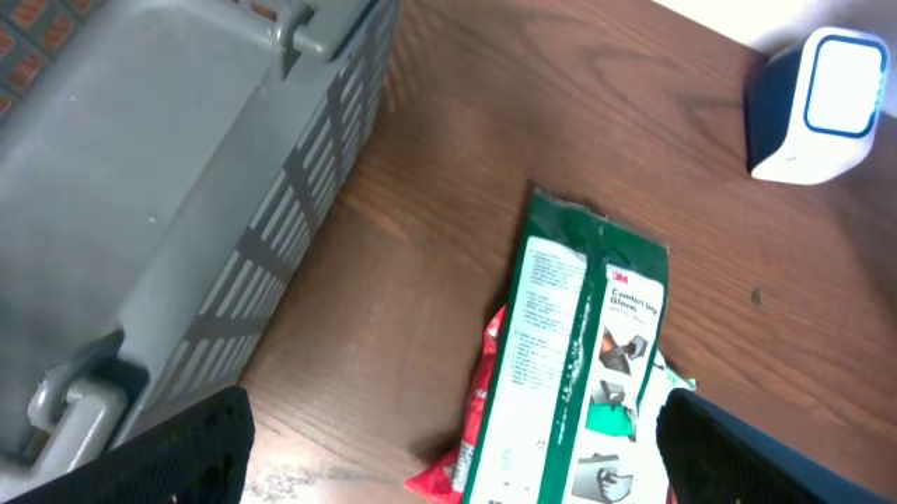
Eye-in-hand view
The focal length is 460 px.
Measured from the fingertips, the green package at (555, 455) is two hundred seventy-two millimetres away.
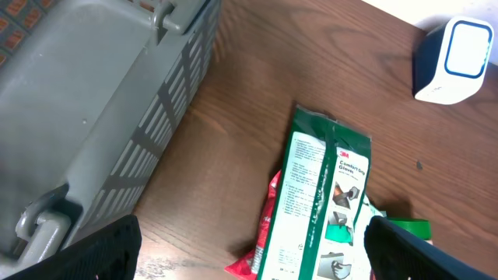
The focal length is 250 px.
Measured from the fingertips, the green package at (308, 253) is two hundred seventy-three millimetres away.
